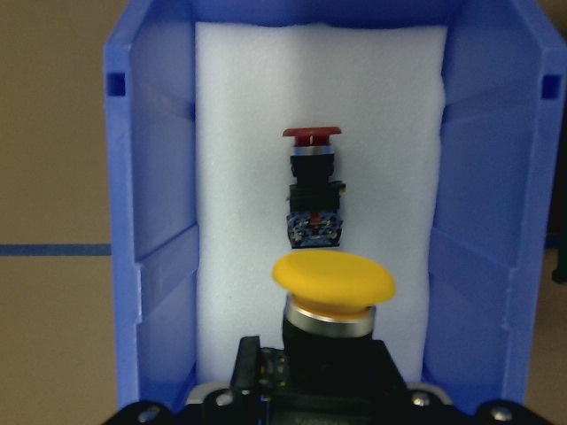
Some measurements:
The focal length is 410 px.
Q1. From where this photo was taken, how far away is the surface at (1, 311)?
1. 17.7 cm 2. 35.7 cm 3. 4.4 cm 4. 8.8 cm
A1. 2. 35.7 cm

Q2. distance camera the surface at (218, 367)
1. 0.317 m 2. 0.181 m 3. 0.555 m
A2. 1. 0.317 m

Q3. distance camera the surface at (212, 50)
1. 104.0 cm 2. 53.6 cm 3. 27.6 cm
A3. 3. 27.6 cm

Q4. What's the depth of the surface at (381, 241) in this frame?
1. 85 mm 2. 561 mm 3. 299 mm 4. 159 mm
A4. 3. 299 mm

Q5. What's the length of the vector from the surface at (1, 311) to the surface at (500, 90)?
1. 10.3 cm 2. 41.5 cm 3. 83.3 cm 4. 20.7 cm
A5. 2. 41.5 cm

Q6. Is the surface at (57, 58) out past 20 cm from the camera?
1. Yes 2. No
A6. 1. Yes

